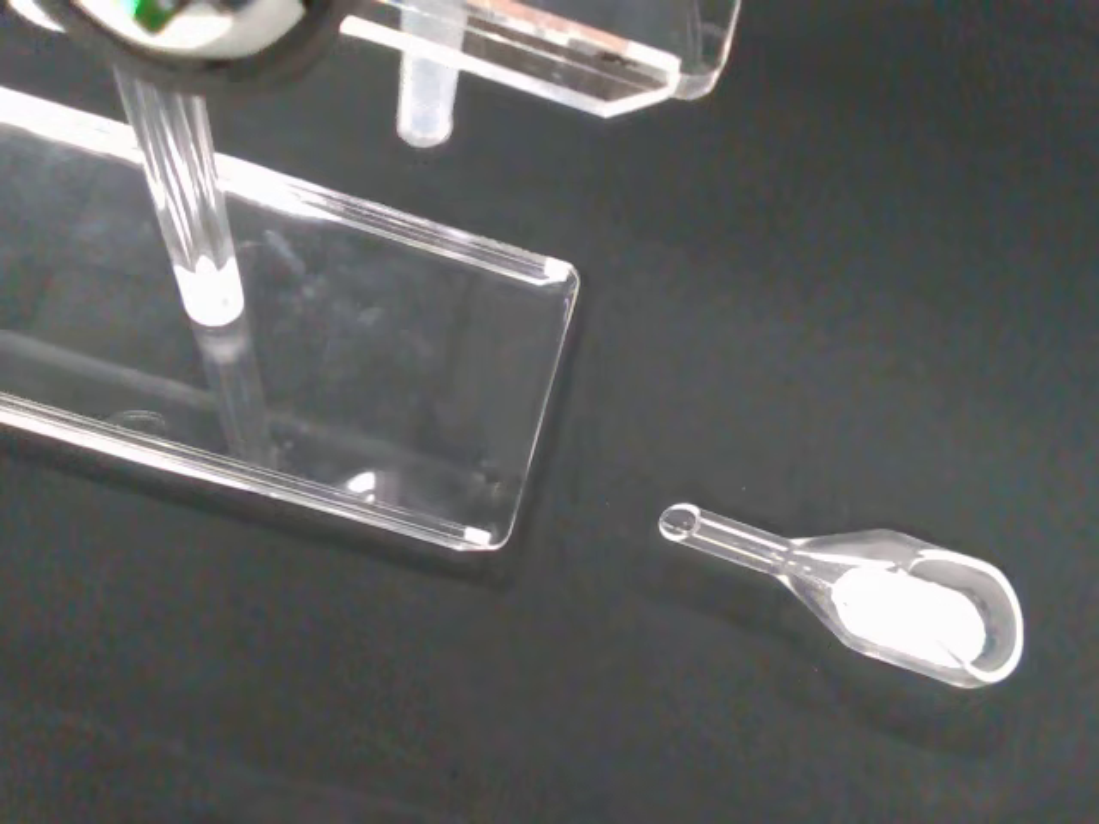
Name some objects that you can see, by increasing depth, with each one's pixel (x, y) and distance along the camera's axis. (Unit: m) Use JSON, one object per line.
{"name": "white powder", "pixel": [212, 296], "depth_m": 0.290}
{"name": "clear glass weighing funnel", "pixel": [890, 596], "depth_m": 0.302}
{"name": "white powder", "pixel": [902, 611], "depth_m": 0.302}
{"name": "clear plastic tray", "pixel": [382, 366], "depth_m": 0.309}

